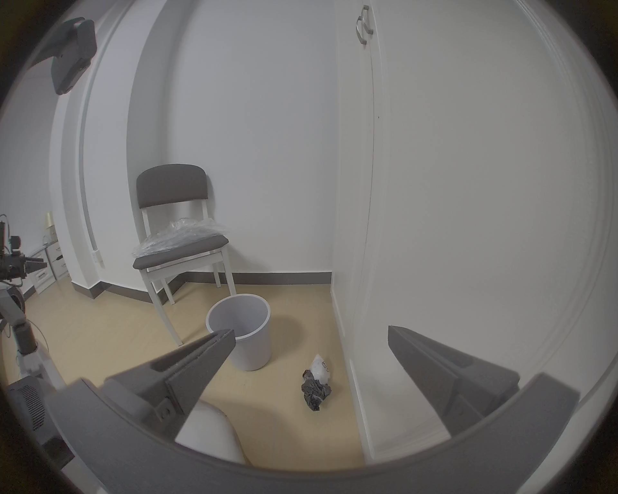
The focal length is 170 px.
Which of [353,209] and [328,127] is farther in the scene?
[328,127]

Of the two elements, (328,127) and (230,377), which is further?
(328,127)

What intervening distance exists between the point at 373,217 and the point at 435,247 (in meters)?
0.177

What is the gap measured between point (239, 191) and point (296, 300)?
0.719 m

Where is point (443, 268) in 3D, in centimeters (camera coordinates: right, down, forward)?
(14.0, 2.1, 14.3)

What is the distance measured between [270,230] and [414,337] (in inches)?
37.72

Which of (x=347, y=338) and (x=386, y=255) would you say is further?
(x=347, y=338)

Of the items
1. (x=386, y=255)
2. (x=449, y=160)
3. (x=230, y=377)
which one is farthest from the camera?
(x=230, y=377)

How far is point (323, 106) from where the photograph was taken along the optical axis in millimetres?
715

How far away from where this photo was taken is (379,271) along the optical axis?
301 mm

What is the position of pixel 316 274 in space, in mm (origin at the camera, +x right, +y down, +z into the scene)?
(56, 176, 1096)

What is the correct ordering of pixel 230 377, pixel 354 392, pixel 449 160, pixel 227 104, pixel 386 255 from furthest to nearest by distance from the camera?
pixel 227 104 > pixel 230 377 > pixel 354 392 > pixel 386 255 > pixel 449 160

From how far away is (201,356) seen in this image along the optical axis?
0.189 feet

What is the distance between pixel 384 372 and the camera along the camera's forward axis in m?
0.249

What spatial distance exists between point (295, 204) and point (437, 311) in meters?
0.861

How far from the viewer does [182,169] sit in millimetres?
704

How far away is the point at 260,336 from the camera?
0.486 meters

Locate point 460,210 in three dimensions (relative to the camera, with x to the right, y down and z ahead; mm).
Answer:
(140, -34, 118)

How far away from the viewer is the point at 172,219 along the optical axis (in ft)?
2.965

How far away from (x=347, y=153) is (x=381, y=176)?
267mm

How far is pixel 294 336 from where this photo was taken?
71.8 centimetres

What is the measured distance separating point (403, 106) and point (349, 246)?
0.385 metres

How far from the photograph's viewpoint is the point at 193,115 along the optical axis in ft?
2.227
